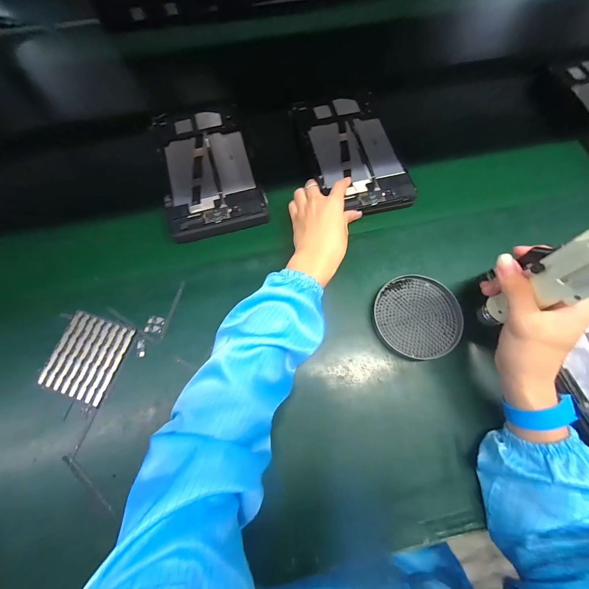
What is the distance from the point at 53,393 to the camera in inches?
13.94

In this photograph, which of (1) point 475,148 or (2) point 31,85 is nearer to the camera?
(1) point 475,148

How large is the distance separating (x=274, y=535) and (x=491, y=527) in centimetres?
24.1

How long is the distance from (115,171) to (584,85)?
130.0 centimetres

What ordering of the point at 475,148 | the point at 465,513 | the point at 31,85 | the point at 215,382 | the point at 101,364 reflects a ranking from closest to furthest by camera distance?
the point at 215,382 < the point at 465,513 < the point at 101,364 < the point at 475,148 < the point at 31,85

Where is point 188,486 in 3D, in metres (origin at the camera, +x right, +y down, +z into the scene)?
(-0.073, 0.134, 0.190)

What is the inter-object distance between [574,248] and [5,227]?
3.316ft

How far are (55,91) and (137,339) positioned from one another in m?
0.92

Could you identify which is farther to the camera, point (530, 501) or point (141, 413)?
point (141, 413)

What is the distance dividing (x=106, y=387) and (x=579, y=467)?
0.52 metres

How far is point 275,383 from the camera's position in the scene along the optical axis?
0.28 m

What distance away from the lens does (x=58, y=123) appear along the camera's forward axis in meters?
0.82

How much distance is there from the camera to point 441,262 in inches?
16.28

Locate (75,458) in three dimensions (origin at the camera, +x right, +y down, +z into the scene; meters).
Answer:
(-0.271, 0.203, 0.336)

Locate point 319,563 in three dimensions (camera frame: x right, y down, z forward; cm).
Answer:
(2.9, 30.4, 30.7)

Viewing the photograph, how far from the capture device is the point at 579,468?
253 mm

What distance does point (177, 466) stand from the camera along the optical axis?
207mm

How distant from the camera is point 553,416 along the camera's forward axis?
26.9 centimetres

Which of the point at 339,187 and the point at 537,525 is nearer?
the point at 537,525

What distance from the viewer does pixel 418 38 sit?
658 mm

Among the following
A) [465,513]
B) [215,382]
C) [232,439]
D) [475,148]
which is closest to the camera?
[232,439]

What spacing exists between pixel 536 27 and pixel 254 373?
2.00 m

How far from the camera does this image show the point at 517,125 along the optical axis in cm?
58.6
